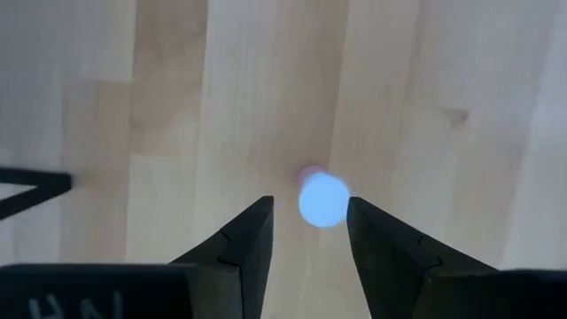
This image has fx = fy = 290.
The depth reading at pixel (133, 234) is twenty-one centimetres.
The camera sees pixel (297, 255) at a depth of twenty-one centimetres.
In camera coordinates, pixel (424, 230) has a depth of twenty-one centimetres.
